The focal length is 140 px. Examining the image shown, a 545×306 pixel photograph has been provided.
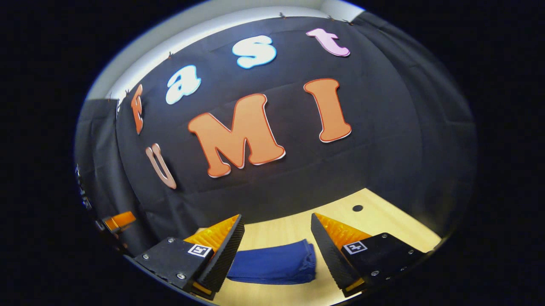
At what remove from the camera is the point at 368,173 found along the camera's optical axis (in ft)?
2.06

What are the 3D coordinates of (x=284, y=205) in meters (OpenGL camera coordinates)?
(0.061, -0.289, -0.673)

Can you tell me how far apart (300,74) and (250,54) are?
251 mm

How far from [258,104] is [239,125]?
0.12 m

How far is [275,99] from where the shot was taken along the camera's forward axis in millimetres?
510

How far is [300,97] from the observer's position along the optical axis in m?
0.51

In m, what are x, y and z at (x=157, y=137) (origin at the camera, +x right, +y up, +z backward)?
(-0.628, 0.114, -0.538)

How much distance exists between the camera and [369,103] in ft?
1.67

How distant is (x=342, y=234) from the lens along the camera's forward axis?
86mm

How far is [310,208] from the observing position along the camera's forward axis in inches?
26.94

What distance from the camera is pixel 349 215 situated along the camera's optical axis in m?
0.51

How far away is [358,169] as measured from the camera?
0.62 meters

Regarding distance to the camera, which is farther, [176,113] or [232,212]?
[232,212]

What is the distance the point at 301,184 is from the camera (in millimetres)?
634

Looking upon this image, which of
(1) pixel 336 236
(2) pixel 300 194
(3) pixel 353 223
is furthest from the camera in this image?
(2) pixel 300 194

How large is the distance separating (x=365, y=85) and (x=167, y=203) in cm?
141.8

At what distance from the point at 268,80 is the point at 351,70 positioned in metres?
0.42

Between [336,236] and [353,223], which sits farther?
[353,223]

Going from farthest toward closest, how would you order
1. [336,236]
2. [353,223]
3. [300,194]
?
[300,194], [353,223], [336,236]

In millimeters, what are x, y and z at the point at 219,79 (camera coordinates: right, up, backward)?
(-230, 377, -472)

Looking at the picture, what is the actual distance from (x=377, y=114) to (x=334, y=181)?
18.31 inches

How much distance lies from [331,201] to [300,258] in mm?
423

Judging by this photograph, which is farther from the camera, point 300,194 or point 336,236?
point 300,194
